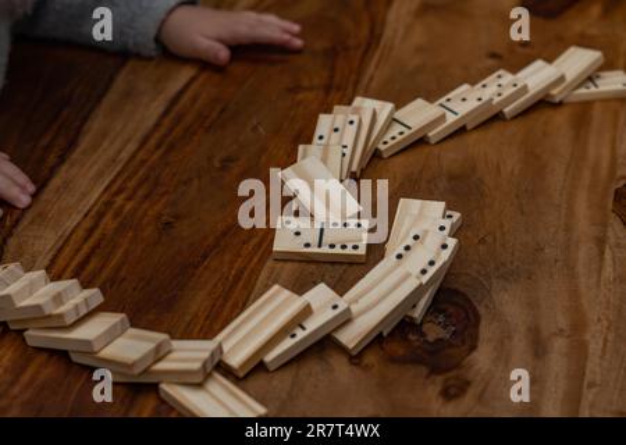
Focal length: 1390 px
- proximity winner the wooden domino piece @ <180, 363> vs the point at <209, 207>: The wooden domino piece @ <180, 363>.
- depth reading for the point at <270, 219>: 71.4 centimeters.
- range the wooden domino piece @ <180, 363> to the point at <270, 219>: 11.6 centimeters.
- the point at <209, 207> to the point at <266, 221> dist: 3.2 centimeters.
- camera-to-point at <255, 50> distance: 84.7 centimeters.
